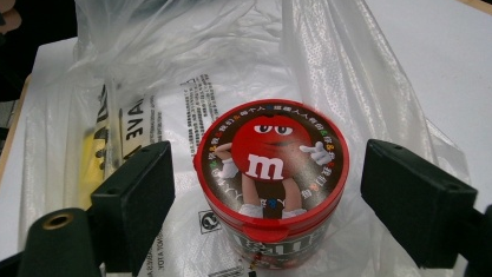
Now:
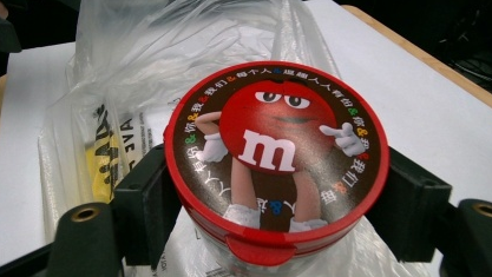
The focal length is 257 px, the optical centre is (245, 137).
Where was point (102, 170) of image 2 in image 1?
[98, 154]
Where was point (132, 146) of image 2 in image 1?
[140, 131]
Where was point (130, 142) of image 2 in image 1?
[138, 126]
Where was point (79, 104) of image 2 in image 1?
[80, 85]
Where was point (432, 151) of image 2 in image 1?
out of view
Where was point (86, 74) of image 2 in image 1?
[87, 53]
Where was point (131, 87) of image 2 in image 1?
[138, 67]
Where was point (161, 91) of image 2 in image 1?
[171, 71]
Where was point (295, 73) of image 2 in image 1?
moved
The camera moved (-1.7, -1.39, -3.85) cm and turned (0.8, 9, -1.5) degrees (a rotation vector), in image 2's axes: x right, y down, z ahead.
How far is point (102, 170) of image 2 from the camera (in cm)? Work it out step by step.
Same point in image 1: (98, 154)
Lens distortion: small
Without the rotation = (98, 154) rotated by (-0.8, -9, 1.5) degrees = (38, 155)
Disparity in x = 38 − 102 = -64 px
Pixels from centre = 38 − 245 = -207 px
Depth = (focal length × move right − pixels from centre × move ahead) ÷ disparity = (257 × (-1.7) − (-207) × (-3.85)) ÷ (-64) = (-436.9 − 796.95) ÷ (-64) = -1233.85 ÷ (-64) = 19.3 cm
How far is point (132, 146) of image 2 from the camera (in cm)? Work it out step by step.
Same point in image 1: (140, 131)
Lens distortion: small
Without the rotation = (140, 131) rotated by (-0.8, -9, 1.5) degrees = (89, 131)
Disparity in x = 89 − 132 = -43 px
Pixels from centre = 89 − 245 = -156 px
Depth = (focal length × move right − pixels from centre × move ahead) ÷ disparity = (257 × (-1.7) − (-156) × (-3.85)) ÷ (-43) = (-436.9 − 600.6) ÷ (-43) = -1037.5 ÷ (-43) = 24.1 cm
